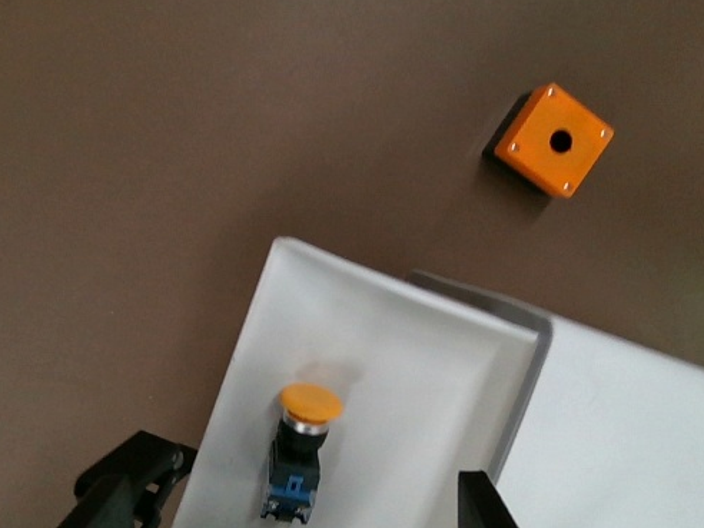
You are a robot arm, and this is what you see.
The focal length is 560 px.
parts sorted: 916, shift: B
What's the z-distance of the button at [298, 457] from the camera? (in m) No need to be exact. Digits only. -> 0.35
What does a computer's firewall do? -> Blocks unwanted network traffic
the depth at the point at [505, 497]? (in m) No need to be exact. Digits only. -> 0.34
For this image, determine the depth of the point at [462, 368]. (in m) No need to be exact. Digits only. -> 0.37
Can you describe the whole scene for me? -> A camera looks down on a brown surface where an orange box with a round hole in its face sits by itself. Below it, a push button with an orange cap lies in a shallow white tray, next to another flat white area. Black gripper parts poke in from the bottom edge.
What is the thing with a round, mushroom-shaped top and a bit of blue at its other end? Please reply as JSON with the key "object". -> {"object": "push button"}
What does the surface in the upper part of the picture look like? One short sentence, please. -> It is a plain, smooth brown surface.
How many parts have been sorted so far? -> 916 parts
